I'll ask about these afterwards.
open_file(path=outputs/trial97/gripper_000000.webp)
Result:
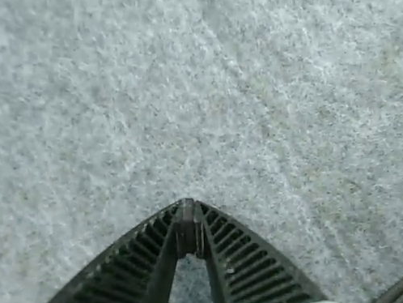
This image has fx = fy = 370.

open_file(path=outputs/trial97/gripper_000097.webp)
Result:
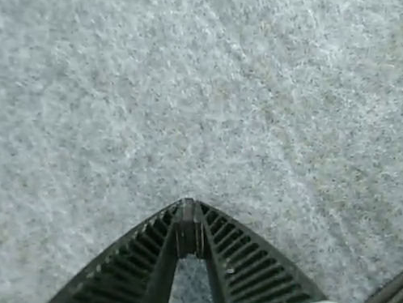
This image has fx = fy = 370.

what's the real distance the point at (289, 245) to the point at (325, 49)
75 millimetres.
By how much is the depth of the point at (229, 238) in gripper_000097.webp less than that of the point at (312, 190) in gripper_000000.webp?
33 millimetres.
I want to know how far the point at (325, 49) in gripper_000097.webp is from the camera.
138 millimetres.
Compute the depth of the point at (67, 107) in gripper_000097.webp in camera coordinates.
130 millimetres.
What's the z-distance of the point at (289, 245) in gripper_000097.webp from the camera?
133 millimetres.
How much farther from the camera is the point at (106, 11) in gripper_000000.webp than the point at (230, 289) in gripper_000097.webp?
50 millimetres.
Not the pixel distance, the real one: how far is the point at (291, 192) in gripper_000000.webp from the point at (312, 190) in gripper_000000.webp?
8 millimetres.
